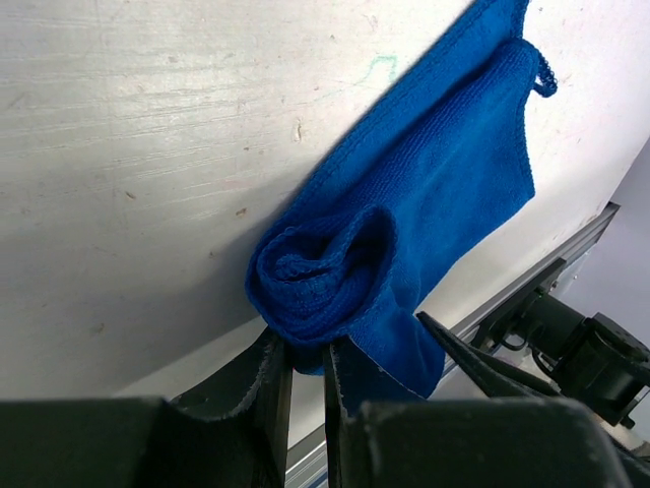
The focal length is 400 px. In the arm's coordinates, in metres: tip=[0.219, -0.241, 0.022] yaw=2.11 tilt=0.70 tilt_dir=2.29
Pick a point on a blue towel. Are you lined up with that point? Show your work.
Blue towel: pixel (427, 203)
Going straight down, the gripper lands at: (288, 291)
Error right in the picture ≈ 0.073 m
Error up in the picture ≈ 0.012 m
Picture right, in the arm's axes = (cos(yaw), sin(yaw)) = (cos(2.11), sin(2.11)) = (-0.513, 0.858)
Picture up, in the arm's axes = (-sin(yaw), cos(yaw)) = (-0.858, -0.513)
Move = error right * picture right + error up * picture up = 0.073 * (-0.513, 0.858) + 0.012 * (-0.858, -0.513) = (-0.048, 0.056) m
New position = tip + move = (0.219, -0.241) + (-0.048, 0.056) = (0.171, -0.185) m
Length of the move = sqrt((-0.048)^2 + 0.056^2) = 0.074 m
Lined up (within 0.02 m)? 0.074 >= 0.02, so no
